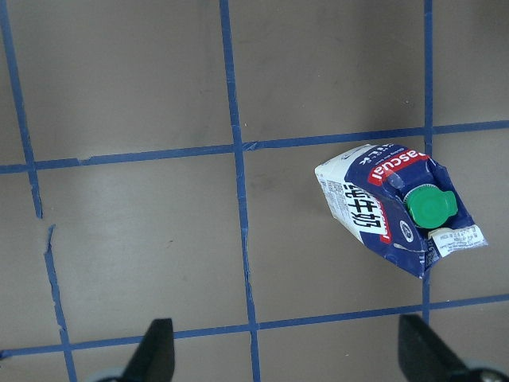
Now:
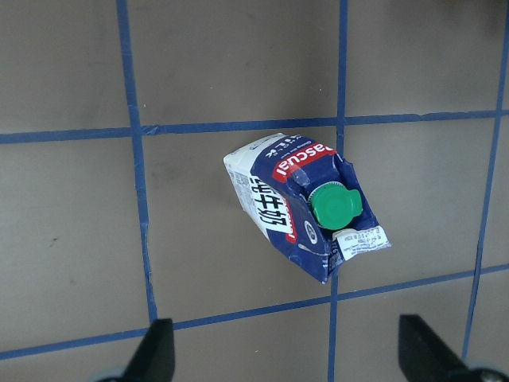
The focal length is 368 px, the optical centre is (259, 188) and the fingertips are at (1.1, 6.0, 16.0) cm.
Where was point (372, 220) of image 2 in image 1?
[468, 219]
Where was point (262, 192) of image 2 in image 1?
[356, 197]
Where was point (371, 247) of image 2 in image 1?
[468, 245]
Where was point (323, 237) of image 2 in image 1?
[419, 235]
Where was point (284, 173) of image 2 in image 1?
[379, 178]
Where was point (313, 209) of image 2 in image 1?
[408, 209]
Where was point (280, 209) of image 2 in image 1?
[374, 212]
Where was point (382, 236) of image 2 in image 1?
[479, 235]
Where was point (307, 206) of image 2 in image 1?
[403, 206]
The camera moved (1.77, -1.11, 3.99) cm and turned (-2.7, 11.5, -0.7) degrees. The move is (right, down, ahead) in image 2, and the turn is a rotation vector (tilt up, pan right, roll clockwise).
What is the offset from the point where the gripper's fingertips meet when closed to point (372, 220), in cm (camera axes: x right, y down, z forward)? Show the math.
Same point in image 1: (468, 219)
Lens distortion: small
Without the rotation = (468, 219) rotated by (2.7, -11.5, 0.7) degrees = (379, 202)
Disparity in y = 202 − 220 = -18 px
Pixels from centre = 202 − 188 = 14 px
Depth = (focal length × move down − pixels from centre × move ahead) ÷ disparity = (368 × (-1.11) − 14 × 3.99) ÷ (-18) = (-408.48 − 55.86) ÷ (-18) = -464.34 ÷ (-18) = 25.8 cm
Right of the camera = (x − centre x) × depth ÷ focal length = (372 − 259) × 25.8 ÷ 368 = 7.9 cm
Down from the camera = (y − centre y) × depth ÷ focal length = (220 − 188) × 25.8 ÷ 368 = 2.2 cm
Offset = (right, down, depth) − fingertips = (7.9, 2.2, 25.8) − (1.1, 6.0, 16.0) = (6.8, -3.8, 9.8) cm
Is that point where the fingertips would close? no
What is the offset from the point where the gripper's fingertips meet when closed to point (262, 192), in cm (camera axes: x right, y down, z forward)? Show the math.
Same point in image 1: (356, 197)
Lens distortion: small
Without the rotation = (356, 197) rotated by (2.7, -11.5, 0.7) degrees = (280, 180)
Disparity in x = 280 − 262 = 18 px
Pixels from centre = 280 − 259 = 21 px
Depth = (focal length × move right − pixels from centre × move ahead) ÷ disparity = (368 × 1.77 − 21 × 3.99) ÷ 18 = (651.36 − 83.79) ÷ 18 = 567.57 ÷ 18 = 31.5 cm
Right of the camera = (x − centre x) × depth ÷ focal length = (262 − 259) × 31.5 ÷ 368 = 0.3 cm
Down from the camera = (y − centre y) × depth ÷ focal length = (192 − 188) × 31.5 ÷ 368 = 0.3 cm
Offset = (right, down, depth) − fingertips = (0.3, 0.3, 31.5) − (1.1, 6.0, 16.0) = (-0.8, -5.7, 15.5) cm
Is that point where the fingertips would close? no
